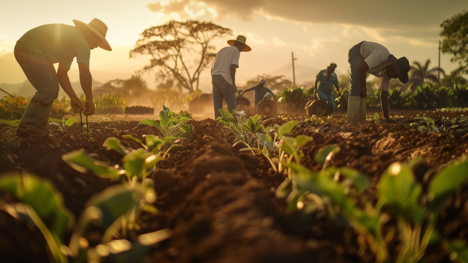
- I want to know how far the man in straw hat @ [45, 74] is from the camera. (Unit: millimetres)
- It's roughly 3603 millimetres from the lens.
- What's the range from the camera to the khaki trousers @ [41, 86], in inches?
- The khaki trousers @ [41, 86] sits about 141.7 inches away.
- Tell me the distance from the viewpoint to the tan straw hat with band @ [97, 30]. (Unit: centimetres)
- It's 372.4 centimetres away.
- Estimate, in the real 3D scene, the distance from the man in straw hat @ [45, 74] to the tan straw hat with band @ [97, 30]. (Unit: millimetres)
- About 711 millimetres.
